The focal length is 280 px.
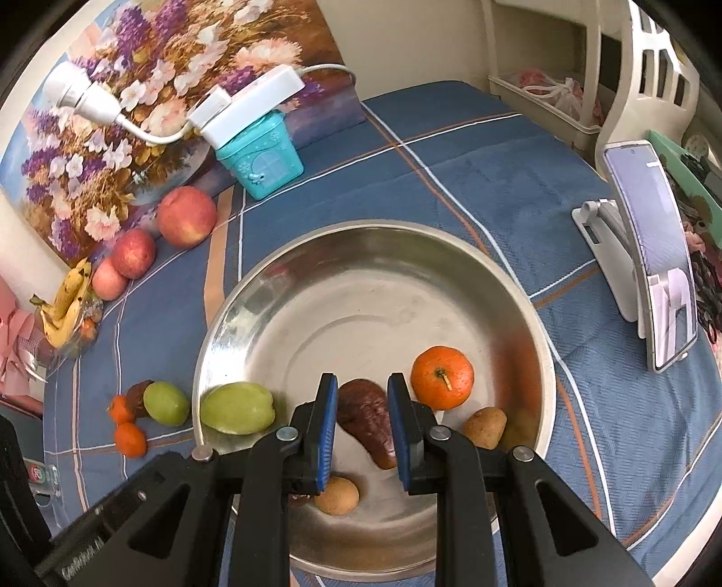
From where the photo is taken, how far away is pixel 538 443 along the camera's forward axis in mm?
104

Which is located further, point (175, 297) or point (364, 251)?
point (175, 297)

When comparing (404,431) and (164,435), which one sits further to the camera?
(164,435)

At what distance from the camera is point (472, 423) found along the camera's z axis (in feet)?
0.430

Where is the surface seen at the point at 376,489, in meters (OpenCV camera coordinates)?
(0.010, 0.110, 0.144)

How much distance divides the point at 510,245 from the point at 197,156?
14.97 inches

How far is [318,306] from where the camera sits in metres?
0.207

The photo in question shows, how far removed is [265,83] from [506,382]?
1.054 ft

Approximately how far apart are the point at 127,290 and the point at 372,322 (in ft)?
1.305

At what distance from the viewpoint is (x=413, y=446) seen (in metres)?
0.071

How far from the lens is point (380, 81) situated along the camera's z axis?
328mm

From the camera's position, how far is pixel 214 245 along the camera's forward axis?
27.5cm

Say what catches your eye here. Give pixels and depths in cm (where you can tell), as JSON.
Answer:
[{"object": "stand", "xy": [618, 272]}, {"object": "dark wrinkled fruit", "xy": [367, 412], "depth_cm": 14.0}, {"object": "green fruit", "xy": [237, 408], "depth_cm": 15.5}, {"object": "steel bowl", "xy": [375, 280], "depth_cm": 20.0}, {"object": "teal box", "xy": [259, 156], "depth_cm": 24.5}]

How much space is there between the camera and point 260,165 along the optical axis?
25.6 cm

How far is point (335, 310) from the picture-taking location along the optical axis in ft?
0.664

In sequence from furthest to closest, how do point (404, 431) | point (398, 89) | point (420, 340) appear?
point (398, 89) → point (420, 340) → point (404, 431)

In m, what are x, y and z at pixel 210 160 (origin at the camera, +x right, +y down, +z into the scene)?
(-0.202, -0.202, 0.295)
